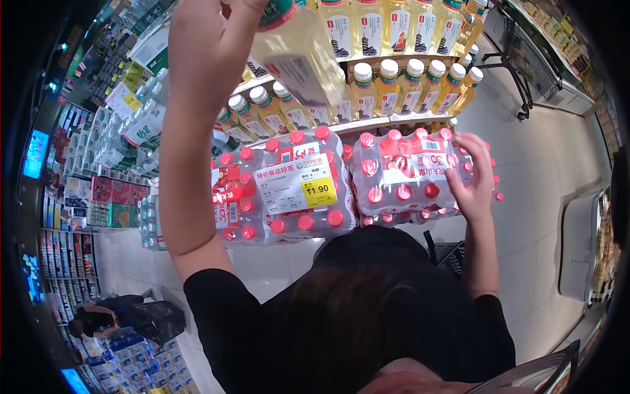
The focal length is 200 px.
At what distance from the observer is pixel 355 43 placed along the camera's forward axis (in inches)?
12.98

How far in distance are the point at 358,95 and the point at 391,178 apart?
23.8cm

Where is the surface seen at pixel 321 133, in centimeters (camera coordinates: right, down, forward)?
(0.3, -14.0, 41.5)

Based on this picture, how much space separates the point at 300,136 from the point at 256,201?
0.570 feet

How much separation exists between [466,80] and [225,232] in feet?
2.515

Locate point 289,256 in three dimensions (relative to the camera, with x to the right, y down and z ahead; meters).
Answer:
(-0.237, 0.439, 1.505)

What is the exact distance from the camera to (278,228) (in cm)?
40.3

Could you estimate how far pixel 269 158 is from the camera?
0.476m

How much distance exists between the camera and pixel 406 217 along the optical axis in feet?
2.078

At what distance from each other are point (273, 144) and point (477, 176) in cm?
39.8

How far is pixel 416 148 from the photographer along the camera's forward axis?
0.377 meters

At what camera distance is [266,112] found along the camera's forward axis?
473 millimetres

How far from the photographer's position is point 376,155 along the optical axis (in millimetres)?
393

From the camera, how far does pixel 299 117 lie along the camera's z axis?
0.508 meters

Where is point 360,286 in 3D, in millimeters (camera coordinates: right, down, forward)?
(51, 109, 234)

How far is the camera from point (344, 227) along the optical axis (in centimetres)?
43.0

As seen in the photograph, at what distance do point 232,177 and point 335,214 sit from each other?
25.2 centimetres

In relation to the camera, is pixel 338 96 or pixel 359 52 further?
pixel 359 52

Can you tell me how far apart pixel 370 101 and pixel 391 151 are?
0.173 metres
